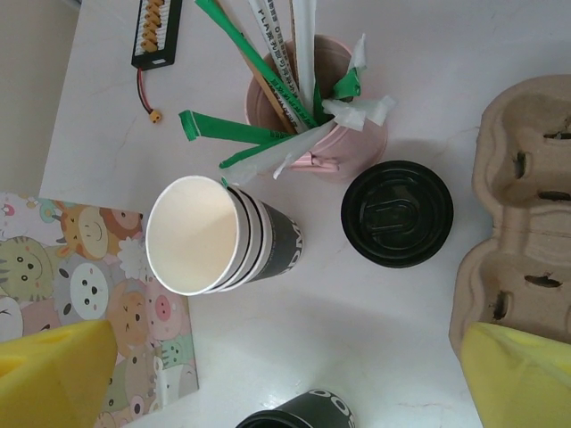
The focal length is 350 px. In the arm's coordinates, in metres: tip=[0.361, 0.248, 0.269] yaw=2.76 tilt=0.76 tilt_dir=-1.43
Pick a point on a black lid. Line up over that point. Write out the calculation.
Black lid: at (397, 209)
Going straight down, the gripper lands at: (406, 295)
Gap right in the picture ≈ -0.001 m
Gap up in the picture ≈ 0.075 m
Picture right, in the arm's axes = (cos(yaw), sin(yaw)) = (cos(2.76), sin(2.76)) = (-0.928, 0.372)
Picture up, in the arm's axes = (-sin(yaw), cos(yaw)) = (-0.372, -0.928)
Move = gap right × picture right + gap up × picture up = -0.001 × (-0.928, 0.372) + 0.075 × (-0.372, -0.928) = (-0.027, -0.070) m
New position = tip + move = (0.361, 0.248) + (-0.027, -0.070) = (0.334, 0.178) m
Length of the move = √((-0.027)² + (-0.070)²) = 0.075 m
Lined up already (within 0.02 m)? 0.075 ≥ 0.02, so no
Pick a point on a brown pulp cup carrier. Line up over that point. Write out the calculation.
Brown pulp cup carrier: at (514, 278)
Going straight down, the gripper lands at: (406, 295)
Gap right in the picture ≈ 0.082 m
Gap up in the picture ≈ 0.015 m
Picture right, in the arm's axes = (cos(yaw), sin(yaw)) = (cos(2.76), sin(2.76)) = (-0.928, 0.372)
Picture up, in the arm's axes = (-sin(yaw), cos(yaw)) = (-0.372, -0.928)
Move = gap right × picture right + gap up × picture up = 0.082 × (-0.928, 0.372) + 0.015 × (-0.372, -0.928) = (-0.082, 0.017) m
New position = tip + move = (0.361, 0.248) + (-0.082, 0.017) = (0.279, 0.265) m
Length of the move = √((-0.082)² + 0.017²) = 0.084 m
Lined up already (within 0.02 m)? 0.084 ≥ 0.02, so no
